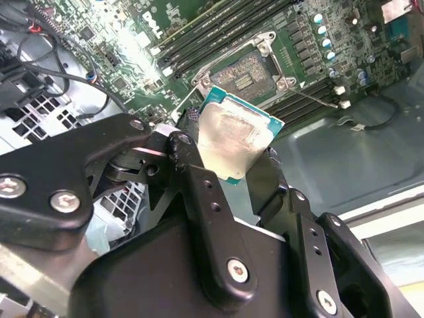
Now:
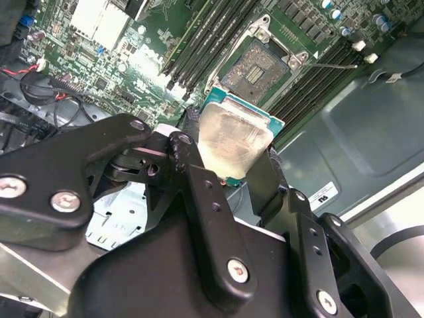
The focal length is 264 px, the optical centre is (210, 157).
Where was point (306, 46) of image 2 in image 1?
[297, 73]
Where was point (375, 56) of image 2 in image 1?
[349, 104]
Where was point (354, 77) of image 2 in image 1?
[325, 116]
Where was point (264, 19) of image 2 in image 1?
[270, 35]
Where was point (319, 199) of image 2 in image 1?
hidden
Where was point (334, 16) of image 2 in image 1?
[328, 57]
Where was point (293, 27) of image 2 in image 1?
[291, 52]
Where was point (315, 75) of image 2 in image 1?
[295, 101]
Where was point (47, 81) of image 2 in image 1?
[23, 6]
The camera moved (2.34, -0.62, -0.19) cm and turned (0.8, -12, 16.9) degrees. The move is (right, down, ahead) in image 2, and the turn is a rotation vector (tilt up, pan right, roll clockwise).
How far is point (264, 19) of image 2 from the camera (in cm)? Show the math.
Match in image 1: (270, 35)
Lens distortion: small
With the camera's turn undone = (270, 35) rotated by (-0.8, 12, -16.9) degrees = (289, 11)
Disparity in x = 289 − 264 = 25 px
Pixels from centre = 289 − 210 = 79 px
Depth = (focal length × move right − pixels from centre × move ahead) / disparity = (264 × 2.34 − 79 × (-0.19)) / 25 = (617.76 − (-15.01)) / 25 = 632.77 / 25 = 25.3 cm
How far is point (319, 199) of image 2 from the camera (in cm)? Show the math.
Match in image 1: hidden, so can't triangulate
Depth ≈ 24.5 cm
